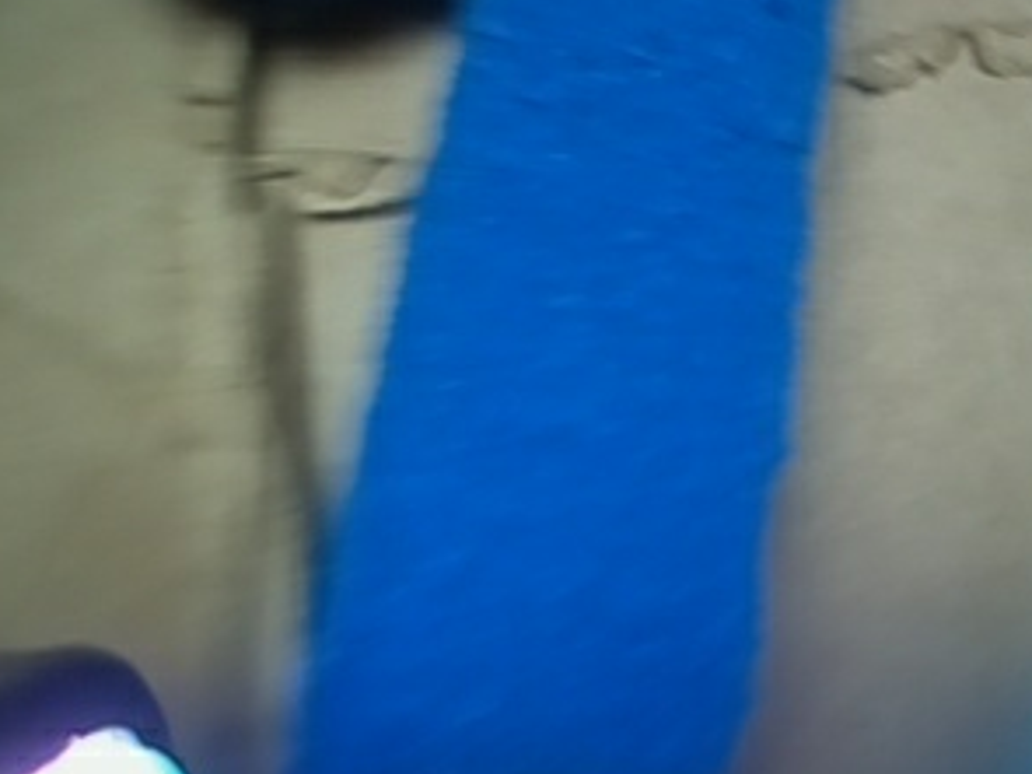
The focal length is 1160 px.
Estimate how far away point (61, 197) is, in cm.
10.3
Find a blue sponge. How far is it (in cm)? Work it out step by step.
Position in the image: (543, 572)
Opposite edges: (403, 288), (793, 350)
Apparent size = √((793 - 403)² + (350 - 288)²) = 395 px
Actual size ≈ 2.6 cm
Depth = focal length × actual size / apparent size = 1160 × 2.6 / 395 = 7.6 cm
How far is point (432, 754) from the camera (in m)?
0.07
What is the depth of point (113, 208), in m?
0.10
